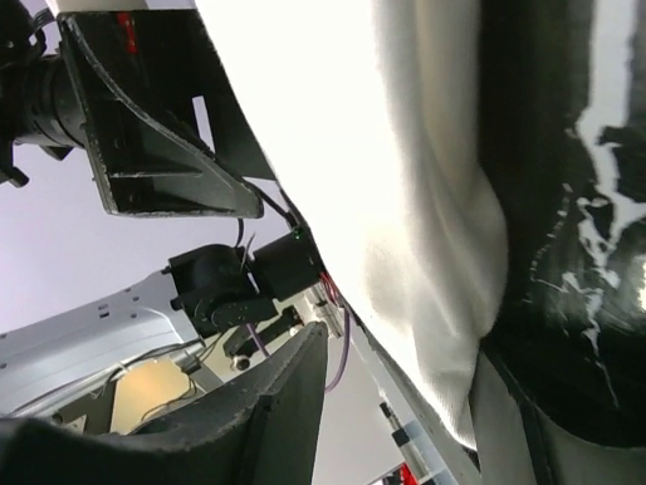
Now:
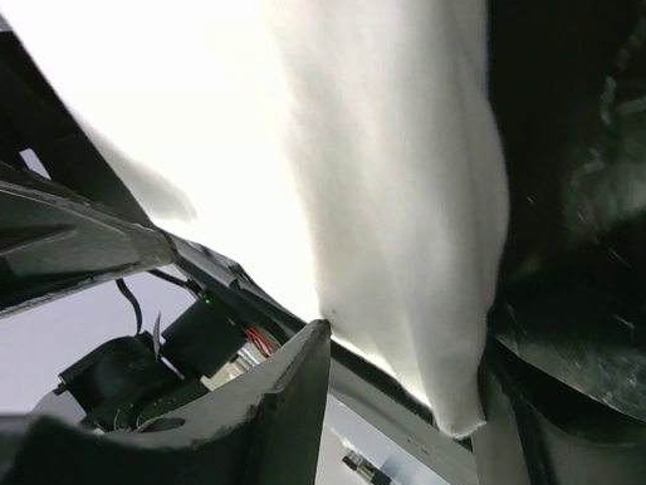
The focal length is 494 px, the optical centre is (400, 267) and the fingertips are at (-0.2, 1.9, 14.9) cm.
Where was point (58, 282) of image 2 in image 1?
[180, 205]
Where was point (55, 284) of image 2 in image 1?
[178, 206]
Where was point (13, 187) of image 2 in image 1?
[171, 134]
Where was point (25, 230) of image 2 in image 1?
[171, 163]
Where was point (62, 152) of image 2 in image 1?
[221, 107]
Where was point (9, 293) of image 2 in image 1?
[147, 201]
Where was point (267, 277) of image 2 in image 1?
[332, 254]
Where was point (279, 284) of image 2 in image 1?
[338, 265]
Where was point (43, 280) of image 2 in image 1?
[171, 200]
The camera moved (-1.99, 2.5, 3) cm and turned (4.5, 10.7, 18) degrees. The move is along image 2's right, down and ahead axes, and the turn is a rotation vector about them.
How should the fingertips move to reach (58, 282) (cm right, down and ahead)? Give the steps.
Same point in image 1: (180, 205)
Lens distortion: small
Without the rotation = (180, 205) rotated by (-4.5, -10.7, -18) degrees = (56, 333)
Shift in y = 333 - 282 = 51 px
Pixels from centre = 333 - 267 = 66 px
Depth = (focal length * move down - pixels from centre * move ahead) / shift = (494 * 2.5 - 66 * 3) / 51 = (1235 - 198) / 51 = 1037 / 51 = 20.3 cm
Right of the camera: about -14.2 cm
Down from the camera: about 0.6 cm
From the fingertips = (right, down, depth) - fingertips = (-14.2, 0.6, 20.3) - (-0.2, 1.9, 14.9) = (-14.0, -1.3, 5.4) cm
If I closed now, would that point be between the fingertips? no
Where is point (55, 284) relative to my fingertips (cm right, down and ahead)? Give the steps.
Same point in image 1: (178, 206)
Lens distortion: small
Without the rotation = (178, 206) rotated by (-4.5, -10.7, -18) degrees = (54, 335)
Shift in y = 335 - 284 = 51 px
Pixels from centre = 335 - 267 = 68 px
Depth = (focal length * move down - pixels from centre * move ahead) / shift = (494 * 2.5 - 68 * 3) / 51 = (1235 - 204) / 51 = 1031 / 51 = 20.2 cm
Right of the camera: about -14.4 cm
Down from the camera: about 0.7 cm
From the fingertips = (right, down, depth) - fingertips = (-14.4, 0.7, 20.2) - (-0.2, 1.9, 14.9) = (-14.2, -1.2, 5.3) cm
If I closed now, would that point be between the fingertips? no
